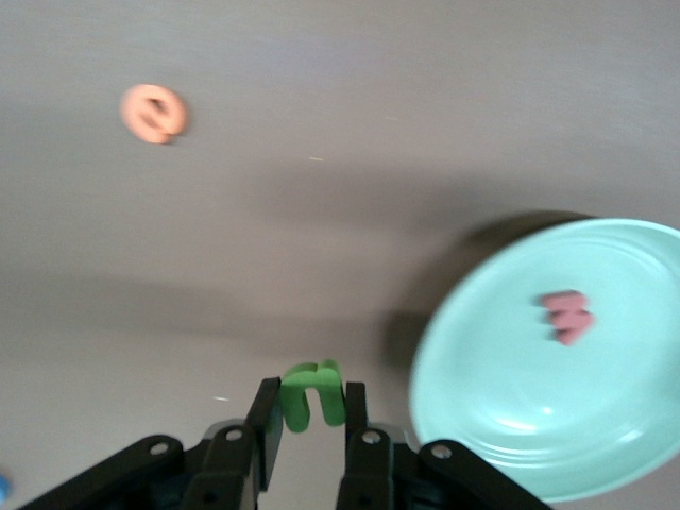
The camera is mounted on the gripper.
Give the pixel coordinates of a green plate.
column 595, row 425

